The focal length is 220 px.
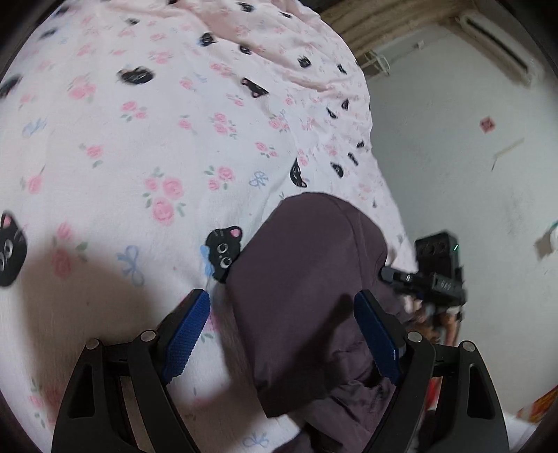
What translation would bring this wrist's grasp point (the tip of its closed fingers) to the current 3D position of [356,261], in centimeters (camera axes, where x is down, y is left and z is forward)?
(-1.8, -5.1, 0.3)

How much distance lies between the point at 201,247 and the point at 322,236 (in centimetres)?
7.2

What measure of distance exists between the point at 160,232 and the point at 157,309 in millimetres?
38

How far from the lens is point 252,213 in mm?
142

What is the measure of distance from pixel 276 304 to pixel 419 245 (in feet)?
1.057

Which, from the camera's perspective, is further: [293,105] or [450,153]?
[450,153]

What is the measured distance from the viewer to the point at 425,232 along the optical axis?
1136 mm

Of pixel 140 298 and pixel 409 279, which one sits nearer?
pixel 140 298

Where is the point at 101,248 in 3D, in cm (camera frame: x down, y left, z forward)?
(0.6, 7.8, 7.0)

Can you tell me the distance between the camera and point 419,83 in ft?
3.573

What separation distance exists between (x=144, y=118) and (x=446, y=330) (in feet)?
1.437

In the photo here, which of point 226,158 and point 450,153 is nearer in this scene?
point 226,158

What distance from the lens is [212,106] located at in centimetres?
15.5

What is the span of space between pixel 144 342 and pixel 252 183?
125 millimetres

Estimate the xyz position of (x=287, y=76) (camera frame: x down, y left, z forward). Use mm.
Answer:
(-301, -15, 325)

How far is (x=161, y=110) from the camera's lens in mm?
116

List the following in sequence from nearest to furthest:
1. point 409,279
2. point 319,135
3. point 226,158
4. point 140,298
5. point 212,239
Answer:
point 140,298
point 212,239
point 226,158
point 409,279
point 319,135

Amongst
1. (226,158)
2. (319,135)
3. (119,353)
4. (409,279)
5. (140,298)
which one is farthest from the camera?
(319,135)

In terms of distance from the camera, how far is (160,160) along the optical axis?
105 millimetres

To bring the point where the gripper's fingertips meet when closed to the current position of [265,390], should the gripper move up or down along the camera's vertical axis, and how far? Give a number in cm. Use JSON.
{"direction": "down", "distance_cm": 4.0}

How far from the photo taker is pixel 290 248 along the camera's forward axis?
0.404 ft

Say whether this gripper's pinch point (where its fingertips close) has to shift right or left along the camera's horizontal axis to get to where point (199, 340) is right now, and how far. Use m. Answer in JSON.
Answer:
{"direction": "left", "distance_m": 0.039}

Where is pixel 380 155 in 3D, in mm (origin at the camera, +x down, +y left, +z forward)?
(-583, -745, 1369)

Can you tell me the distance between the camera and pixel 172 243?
9.7 centimetres

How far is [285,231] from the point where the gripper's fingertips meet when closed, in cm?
3.7

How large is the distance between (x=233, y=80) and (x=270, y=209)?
0.168 metres

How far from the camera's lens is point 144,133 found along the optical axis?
0.102 m
